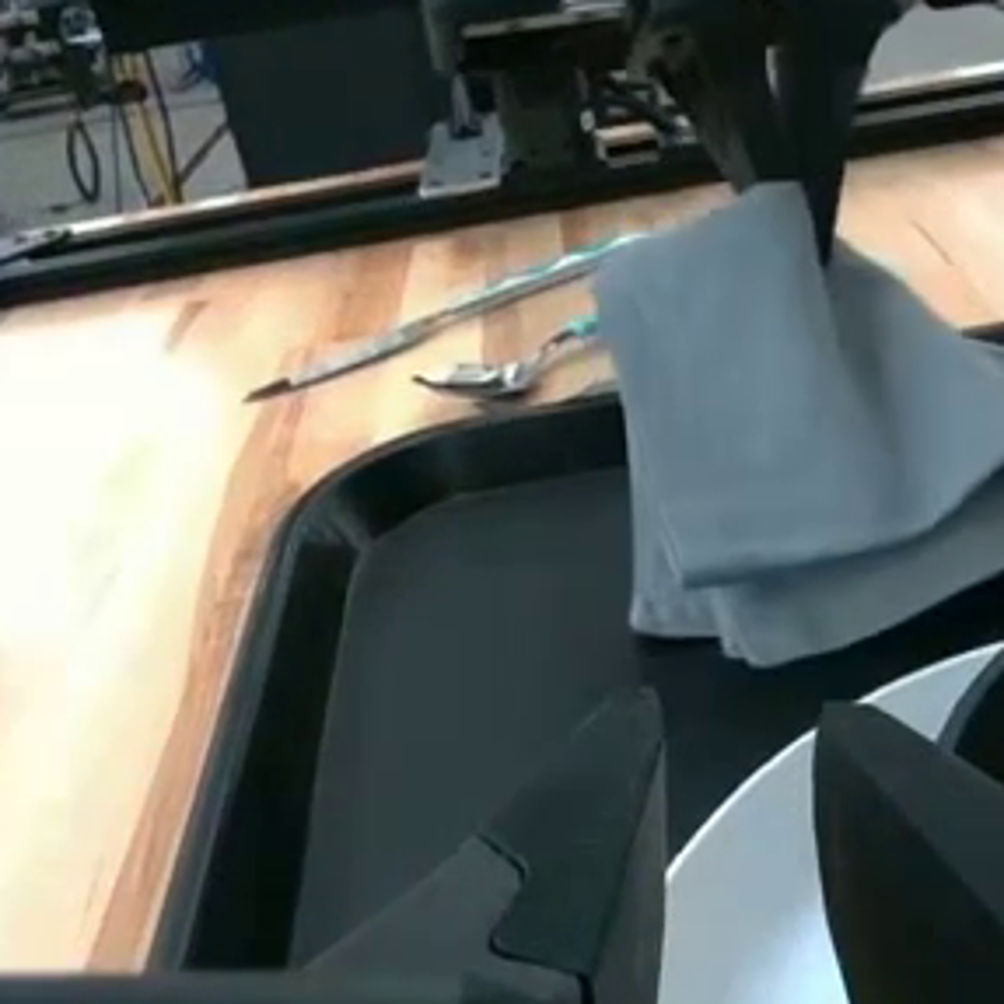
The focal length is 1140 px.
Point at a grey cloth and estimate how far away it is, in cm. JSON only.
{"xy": [872, 460], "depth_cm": 31.1}
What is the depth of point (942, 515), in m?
0.313
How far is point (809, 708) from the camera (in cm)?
30.3
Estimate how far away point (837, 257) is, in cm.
33.1
